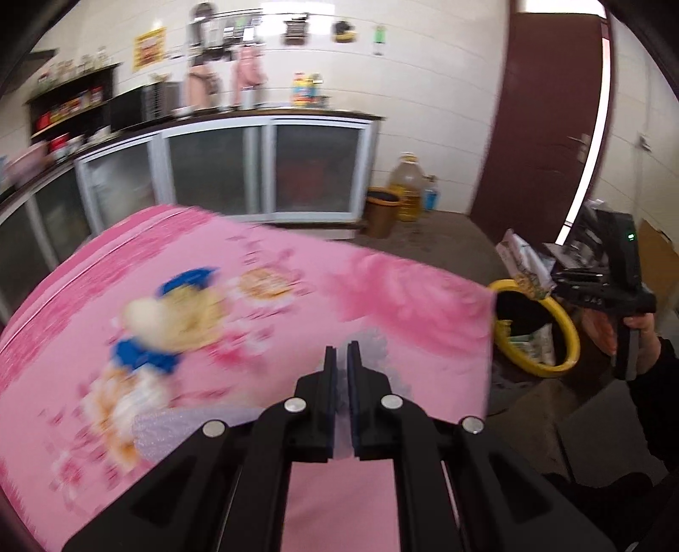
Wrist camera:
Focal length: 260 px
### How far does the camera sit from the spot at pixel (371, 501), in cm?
Approx. 16.3 centimeters

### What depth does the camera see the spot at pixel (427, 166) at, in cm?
Approx. 181.6 centimeters

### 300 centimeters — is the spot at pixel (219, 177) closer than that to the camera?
Yes

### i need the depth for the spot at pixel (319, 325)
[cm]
Approx. 31.9 centimeters

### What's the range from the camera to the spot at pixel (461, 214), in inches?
Approx. 85.0 inches

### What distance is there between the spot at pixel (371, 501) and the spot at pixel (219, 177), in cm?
Approx. 137.5 centimeters

